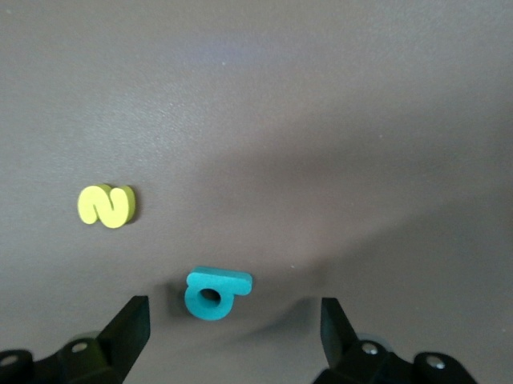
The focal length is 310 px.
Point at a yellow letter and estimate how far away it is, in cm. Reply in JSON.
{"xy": [104, 203], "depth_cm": 14.7}
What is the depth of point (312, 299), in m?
0.159
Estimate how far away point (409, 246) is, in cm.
15.3
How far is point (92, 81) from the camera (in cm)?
14.6
